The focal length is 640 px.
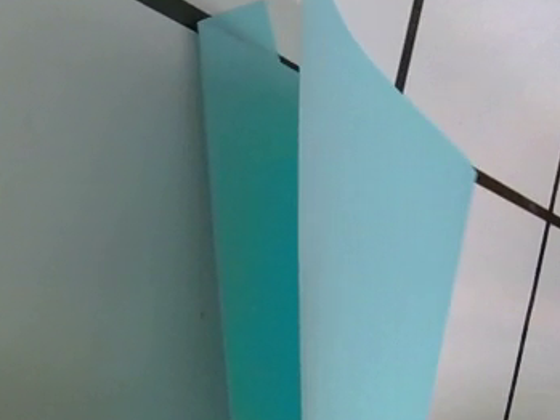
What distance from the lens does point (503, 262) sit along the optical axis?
20.0cm

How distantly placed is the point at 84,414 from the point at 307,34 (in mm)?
82

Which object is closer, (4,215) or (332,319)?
(4,215)

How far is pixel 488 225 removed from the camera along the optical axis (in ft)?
0.63

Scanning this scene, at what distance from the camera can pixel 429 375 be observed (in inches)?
6.77

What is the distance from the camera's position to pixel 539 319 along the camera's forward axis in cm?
22.5

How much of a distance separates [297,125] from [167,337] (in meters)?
0.05

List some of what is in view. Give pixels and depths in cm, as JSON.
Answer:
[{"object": "paper", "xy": [348, 246], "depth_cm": 14.1}]

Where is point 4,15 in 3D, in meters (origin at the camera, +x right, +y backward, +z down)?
(-0.038, -0.090, -0.027)

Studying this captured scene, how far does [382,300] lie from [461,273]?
0.135 feet

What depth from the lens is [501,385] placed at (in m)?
0.21

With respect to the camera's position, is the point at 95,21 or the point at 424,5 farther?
the point at 424,5

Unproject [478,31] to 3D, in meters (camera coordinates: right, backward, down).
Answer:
(0.054, -0.176, -0.048)

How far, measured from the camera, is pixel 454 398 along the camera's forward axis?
7.39 inches

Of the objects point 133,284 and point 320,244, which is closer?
point 133,284

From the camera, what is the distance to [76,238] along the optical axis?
9.9 centimetres

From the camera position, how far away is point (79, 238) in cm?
10.0
